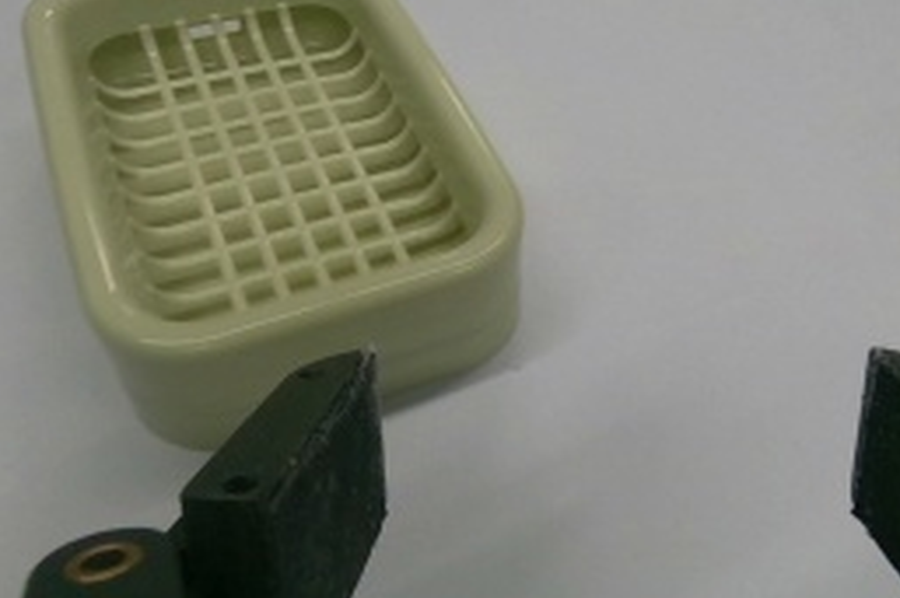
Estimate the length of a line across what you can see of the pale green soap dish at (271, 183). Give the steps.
True size ≈ 8.3 cm
Opposite edges: (68, 233), (473, 120)
Size in pixels = √((473 − 68)² + (233 − 120)²) = 420 px
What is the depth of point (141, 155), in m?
0.17
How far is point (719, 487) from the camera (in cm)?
15.9
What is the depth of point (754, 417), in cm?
16.9
